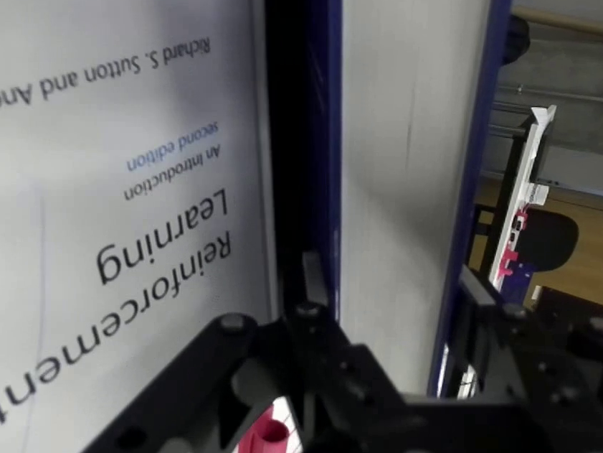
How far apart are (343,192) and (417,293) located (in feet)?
0.131

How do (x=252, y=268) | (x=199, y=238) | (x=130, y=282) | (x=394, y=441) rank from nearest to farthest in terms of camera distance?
(x=394, y=441) → (x=130, y=282) → (x=199, y=238) → (x=252, y=268)

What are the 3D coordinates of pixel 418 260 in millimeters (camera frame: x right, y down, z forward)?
(34, 10, 144)

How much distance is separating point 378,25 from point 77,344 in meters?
0.121

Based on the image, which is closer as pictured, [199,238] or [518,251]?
[199,238]

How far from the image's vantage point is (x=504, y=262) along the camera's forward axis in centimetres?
224.5

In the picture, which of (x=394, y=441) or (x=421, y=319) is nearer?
(x=394, y=441)

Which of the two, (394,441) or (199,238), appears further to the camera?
(199,238)

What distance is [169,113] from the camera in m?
0.151

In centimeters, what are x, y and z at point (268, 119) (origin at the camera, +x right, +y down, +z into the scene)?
(-1.3, -4.3, 19.8)

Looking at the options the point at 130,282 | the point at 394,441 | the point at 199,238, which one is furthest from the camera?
the point at 199,238

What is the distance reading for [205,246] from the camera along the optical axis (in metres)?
0.186

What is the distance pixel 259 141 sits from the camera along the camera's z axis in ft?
0.656

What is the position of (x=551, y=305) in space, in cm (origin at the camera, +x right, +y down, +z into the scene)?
(113.0, 35.6, 226.5)

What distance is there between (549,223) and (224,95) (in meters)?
3.157

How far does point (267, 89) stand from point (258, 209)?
51 millimetres

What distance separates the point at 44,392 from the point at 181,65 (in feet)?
0.342

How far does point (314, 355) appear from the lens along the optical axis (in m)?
0.104

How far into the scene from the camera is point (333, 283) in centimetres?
14.6

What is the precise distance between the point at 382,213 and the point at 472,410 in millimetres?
59

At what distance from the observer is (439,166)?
13.1 cm

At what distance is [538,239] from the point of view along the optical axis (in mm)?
2934

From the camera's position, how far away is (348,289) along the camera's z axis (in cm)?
14.7
